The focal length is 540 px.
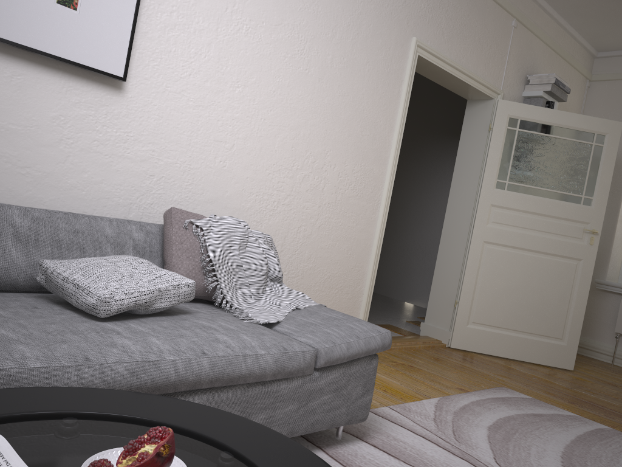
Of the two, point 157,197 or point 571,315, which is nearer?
point 157,197

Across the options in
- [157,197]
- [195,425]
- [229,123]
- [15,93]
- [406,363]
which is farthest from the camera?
[406,363]

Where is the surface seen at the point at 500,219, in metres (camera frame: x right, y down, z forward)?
(1.44, -0.12, 4.60)

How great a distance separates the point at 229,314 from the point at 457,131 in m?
5.52

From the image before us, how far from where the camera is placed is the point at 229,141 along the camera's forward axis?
2906 millimetres

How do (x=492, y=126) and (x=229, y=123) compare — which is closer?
(x=229, y=123)

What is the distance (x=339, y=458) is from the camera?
6.77 ft

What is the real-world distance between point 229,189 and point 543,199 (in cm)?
288

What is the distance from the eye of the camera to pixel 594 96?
583cm

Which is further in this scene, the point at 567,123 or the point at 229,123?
the point at 567,123

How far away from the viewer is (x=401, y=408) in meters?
2.79

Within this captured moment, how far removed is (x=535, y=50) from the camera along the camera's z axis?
196 inches

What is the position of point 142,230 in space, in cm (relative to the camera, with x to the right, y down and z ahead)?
(-82, -1, 232)

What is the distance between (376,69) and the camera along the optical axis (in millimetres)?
3596

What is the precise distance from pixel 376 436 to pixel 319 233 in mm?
1443

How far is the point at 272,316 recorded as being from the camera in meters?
2.22

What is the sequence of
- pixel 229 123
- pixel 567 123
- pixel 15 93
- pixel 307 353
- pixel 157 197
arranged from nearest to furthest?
pixel 307 353
pixel 15 93
pixel 157 197
pixel 229 123
pixel 567 123

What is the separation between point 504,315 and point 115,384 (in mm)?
3799

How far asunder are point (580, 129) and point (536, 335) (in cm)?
179

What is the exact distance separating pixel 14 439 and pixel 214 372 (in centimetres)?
75

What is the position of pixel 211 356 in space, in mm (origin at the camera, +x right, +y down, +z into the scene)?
(-373, 379, 1664)

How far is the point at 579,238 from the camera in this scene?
15.1ft

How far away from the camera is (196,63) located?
2708 millimetres
